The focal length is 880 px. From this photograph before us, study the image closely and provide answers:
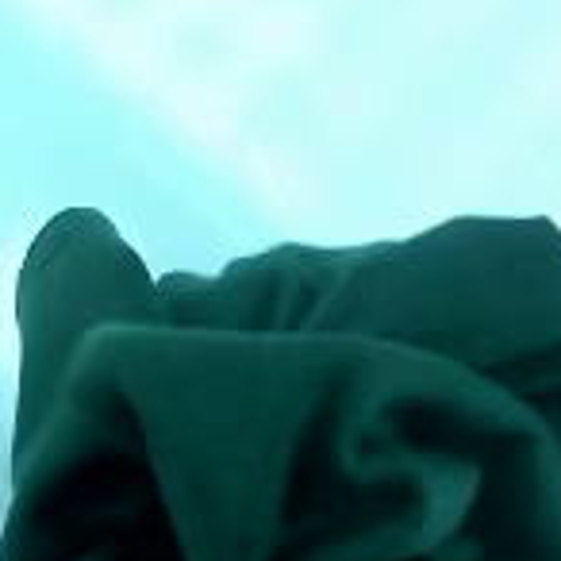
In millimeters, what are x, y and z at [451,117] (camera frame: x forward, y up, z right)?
(523, 95, 99)

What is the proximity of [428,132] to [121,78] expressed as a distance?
0.657ft

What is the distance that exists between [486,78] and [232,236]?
0.174m

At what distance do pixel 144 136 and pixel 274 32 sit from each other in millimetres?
104

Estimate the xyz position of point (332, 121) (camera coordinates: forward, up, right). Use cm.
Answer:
(53.8, 9.6, 3.1)

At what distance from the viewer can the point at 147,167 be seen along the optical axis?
0.554 meters

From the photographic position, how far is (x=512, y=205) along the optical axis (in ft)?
1.653

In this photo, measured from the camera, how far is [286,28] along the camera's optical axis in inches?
21.91

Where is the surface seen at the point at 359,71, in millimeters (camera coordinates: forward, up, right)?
(541, 127, 47)

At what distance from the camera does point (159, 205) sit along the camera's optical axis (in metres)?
0.547

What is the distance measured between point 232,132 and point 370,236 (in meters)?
0.110

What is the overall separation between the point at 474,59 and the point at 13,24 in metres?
0.303

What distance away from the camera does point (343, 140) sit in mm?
534

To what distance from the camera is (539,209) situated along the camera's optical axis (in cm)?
50.0

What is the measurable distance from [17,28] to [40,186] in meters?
0.115

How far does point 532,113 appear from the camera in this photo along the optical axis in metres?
0.512

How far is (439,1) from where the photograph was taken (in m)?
0.539

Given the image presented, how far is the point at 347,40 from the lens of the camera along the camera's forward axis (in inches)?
21.51
